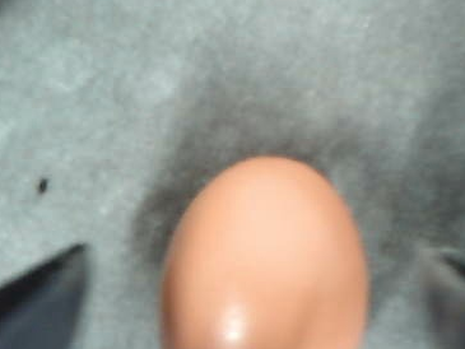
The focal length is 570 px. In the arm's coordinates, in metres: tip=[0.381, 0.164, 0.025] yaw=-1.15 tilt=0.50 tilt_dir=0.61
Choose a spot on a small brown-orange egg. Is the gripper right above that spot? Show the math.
Small brown-orange egg: at (265, 289)
Where the gripper would land: (265, 258)
Gap right in the picture ≈ 0.002 m
Gap up in the picture ≈ -0.004 m
Picture right, in the arm's axes = (cos(yaw), sin(yaw)) = (cos(-1.15), sin(-1.15)) = (0.408, -0.913)
Picture up, in the arm's axes = (-sin(yaw), cos(yaw)) = (0.913, 0.408)
Move = gap right × picture right + gap up × picture up = 0.002 × (0.408, -0.913) + (-0.004) × (0.913, 0.408) = (-0.003, -0.003) m
Goal = tip + move = (0.381, 0.164) + (-0.003, -0.003) = (0.378, 0.161) m
Length of the move = √((-0.003)² + (-0.003)²) = 0.004 m
Lined up (within 0.02 m)? 0.004 < 0.02, so yes
